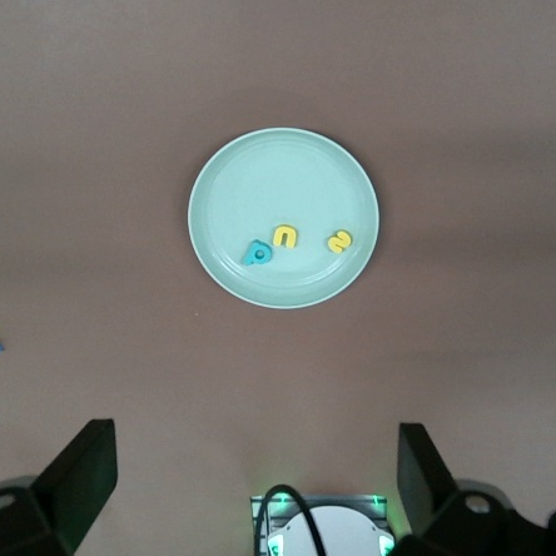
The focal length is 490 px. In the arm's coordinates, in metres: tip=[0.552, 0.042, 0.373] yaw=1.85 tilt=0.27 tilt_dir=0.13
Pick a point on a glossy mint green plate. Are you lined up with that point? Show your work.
Glossy mint green plate: at (274, 177)
Spot straight below the gripper: (293, 182)
Gap right in the image: about -0.019 m
Gap up in the image: about 0.006 m
Image right, in the arm's axes = (cos(yaw), sin(yaw)) = (cos(1.85), sin(1.85)) = (-0.276, 0.961)
Image up, in the arm's axes = (-sin(yaw), cos(yaw)) = (-0.961, -0.276)
Move = gap right * image right + gap up * image up = -0.019 * (-0.276, 0.961) + 0.006 * (-0.961, -0.276) = (-0.001, -0.020) m
New position = tip + move = (0.552, 0.042) + (-0.001, -0.020) = (0.551, 0.022) m
Length of the move = sqrt((-0.001)^2 + (-0.020)^2) = 0.02002 m
Lined up (within 0.02 m)? 0.02002 >= 0.02, so no
